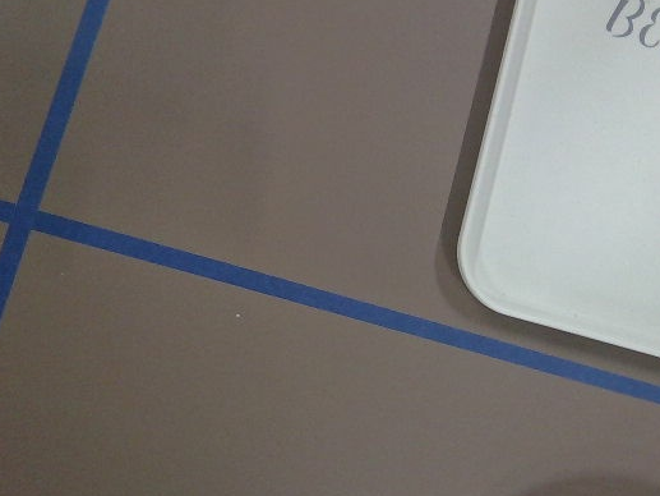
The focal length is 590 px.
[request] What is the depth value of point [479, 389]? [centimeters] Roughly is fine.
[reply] I'd estimate 32cm.
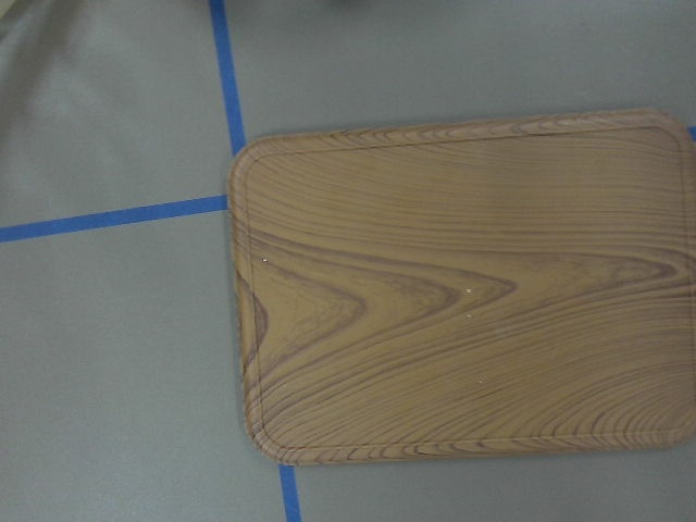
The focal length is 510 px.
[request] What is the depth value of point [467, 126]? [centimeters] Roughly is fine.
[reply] I'd estimate 33cm.
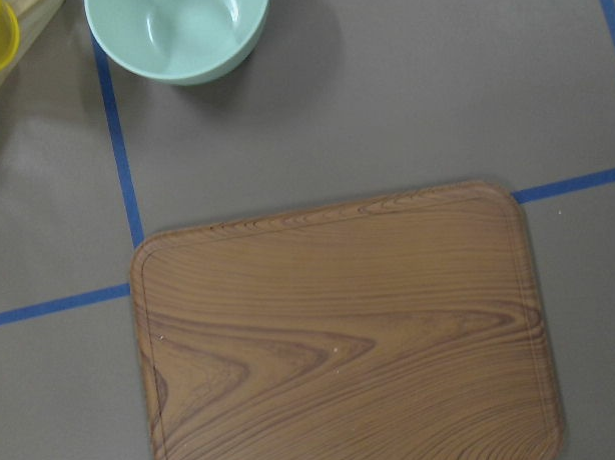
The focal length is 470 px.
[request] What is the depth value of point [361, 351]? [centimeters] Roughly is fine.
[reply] I'd estimate 35cm.
